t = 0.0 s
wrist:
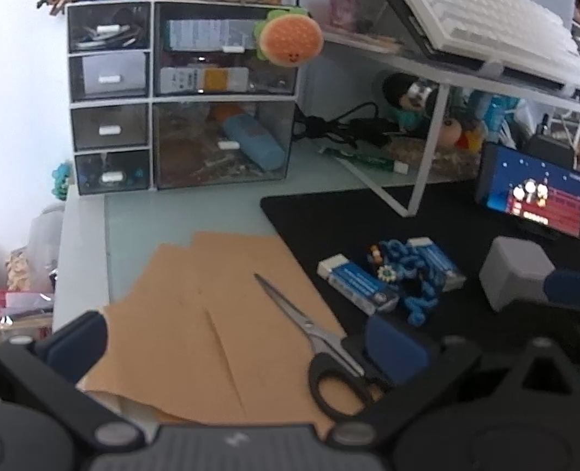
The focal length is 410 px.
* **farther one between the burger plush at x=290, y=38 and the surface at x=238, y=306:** The burger plush at x=290, y=38.
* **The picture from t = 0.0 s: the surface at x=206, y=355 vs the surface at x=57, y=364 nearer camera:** The surface at x=57, y=364.
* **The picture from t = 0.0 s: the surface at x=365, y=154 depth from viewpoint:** 523 mm.
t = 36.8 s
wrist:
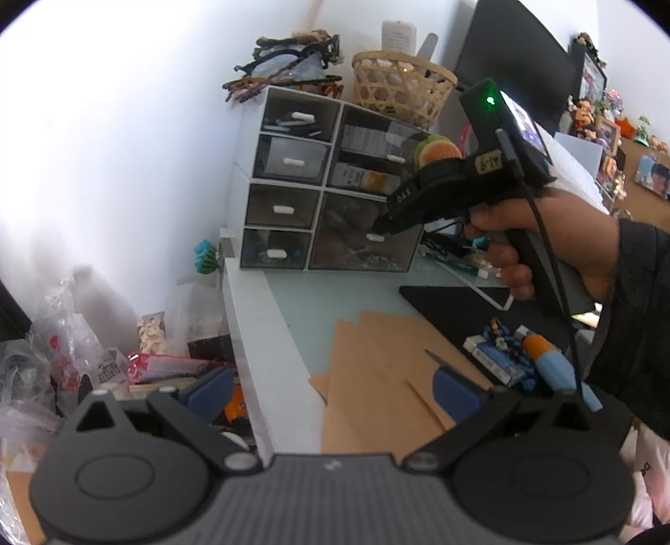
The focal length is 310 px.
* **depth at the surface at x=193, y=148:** 358 mm.
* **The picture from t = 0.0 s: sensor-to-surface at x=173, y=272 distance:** 286 mm.
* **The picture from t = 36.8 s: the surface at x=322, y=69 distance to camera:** 308 mm.
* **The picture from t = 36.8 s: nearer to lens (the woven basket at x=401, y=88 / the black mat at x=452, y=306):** The woven basket.
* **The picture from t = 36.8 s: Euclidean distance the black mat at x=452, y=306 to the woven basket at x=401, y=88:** 248 mm.
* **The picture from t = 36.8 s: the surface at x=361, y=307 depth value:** 301 mm.
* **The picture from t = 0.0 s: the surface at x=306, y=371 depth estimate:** 229 mm.
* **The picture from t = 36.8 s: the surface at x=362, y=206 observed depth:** 335 mm.
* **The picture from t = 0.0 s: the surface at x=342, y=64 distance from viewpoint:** 567 mm.
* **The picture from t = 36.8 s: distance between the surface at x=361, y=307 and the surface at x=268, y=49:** 315 mm.
